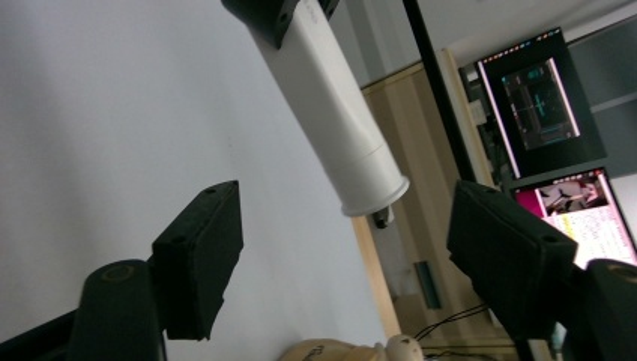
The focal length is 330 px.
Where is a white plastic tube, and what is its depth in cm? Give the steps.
Location: (308, 65)
Edges: (290, 28), (382, 207)
Size in pixels = √((382 − 290)² + (207 − 28)²) = 201 px
Real size ≈ 6.4 cm
Distance = focal length × real size / size in pixels = 330 × 6.4 / 201 = 10.5 cm
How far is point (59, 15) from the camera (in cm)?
17.9
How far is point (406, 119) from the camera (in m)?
1.365
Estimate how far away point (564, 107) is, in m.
1.452
